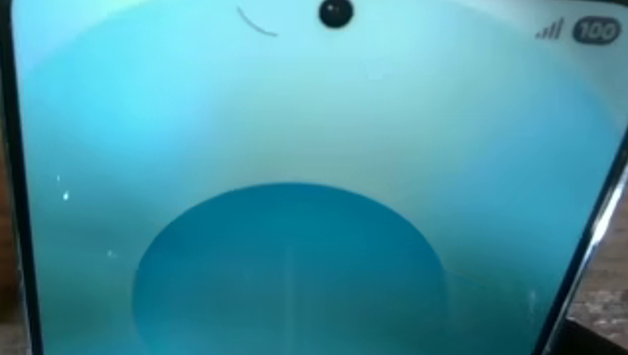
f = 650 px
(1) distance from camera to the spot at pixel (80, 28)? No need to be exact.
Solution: 64 mm
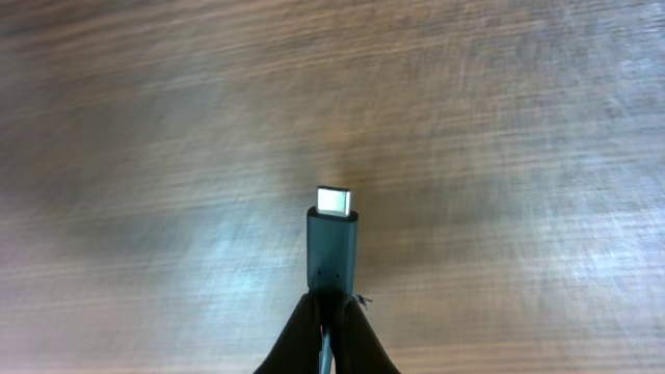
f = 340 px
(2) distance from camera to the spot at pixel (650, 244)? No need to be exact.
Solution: 88 mm
